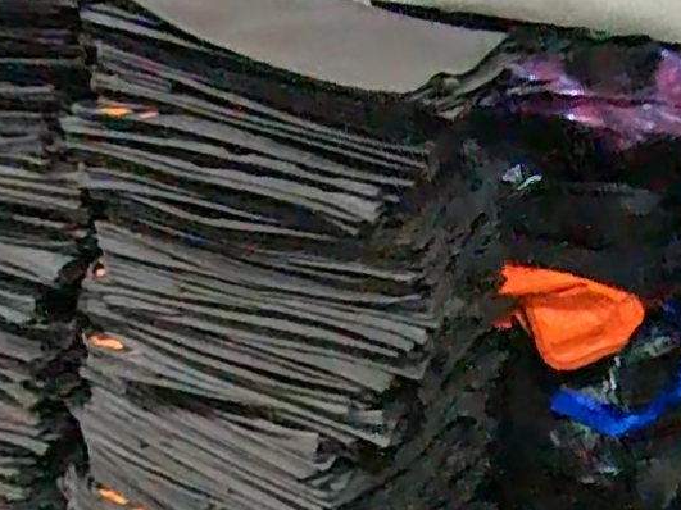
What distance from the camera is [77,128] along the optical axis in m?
0.619

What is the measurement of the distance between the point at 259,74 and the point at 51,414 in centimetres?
37.6

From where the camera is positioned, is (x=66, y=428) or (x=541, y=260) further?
(x=541, y=260)

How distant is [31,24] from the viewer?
1.993 feet

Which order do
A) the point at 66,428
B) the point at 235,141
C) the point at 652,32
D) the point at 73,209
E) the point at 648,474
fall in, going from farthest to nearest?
the point at 648,474 → the point at 652,32 → the point at 66,428 → the point at 73,209 → the point at 235,141

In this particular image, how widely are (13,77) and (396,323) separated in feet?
1.173

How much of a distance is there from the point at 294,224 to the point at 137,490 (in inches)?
11.54

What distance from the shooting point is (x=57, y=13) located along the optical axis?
599 mm

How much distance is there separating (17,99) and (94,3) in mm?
105

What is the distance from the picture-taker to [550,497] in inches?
37.30

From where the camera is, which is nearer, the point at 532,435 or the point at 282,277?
the point at 282,277

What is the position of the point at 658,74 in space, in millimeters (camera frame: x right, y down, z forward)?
(324, -184, 809)

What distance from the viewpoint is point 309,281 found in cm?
58.2

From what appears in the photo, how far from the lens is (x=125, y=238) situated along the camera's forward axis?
62.9 cm

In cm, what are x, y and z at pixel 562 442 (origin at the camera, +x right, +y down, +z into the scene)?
(25.7, 21.8, 92.1)

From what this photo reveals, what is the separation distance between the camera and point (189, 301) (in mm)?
619

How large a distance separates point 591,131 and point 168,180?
437 mm

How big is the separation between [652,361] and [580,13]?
0.391m

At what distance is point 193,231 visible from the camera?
0.607 meters

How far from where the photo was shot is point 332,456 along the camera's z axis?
0.601m

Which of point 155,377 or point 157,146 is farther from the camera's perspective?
point 155,377

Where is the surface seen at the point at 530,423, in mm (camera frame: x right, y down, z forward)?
(221, 197, 928)

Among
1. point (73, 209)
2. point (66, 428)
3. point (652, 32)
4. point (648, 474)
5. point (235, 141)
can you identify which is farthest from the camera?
point (648, 474)
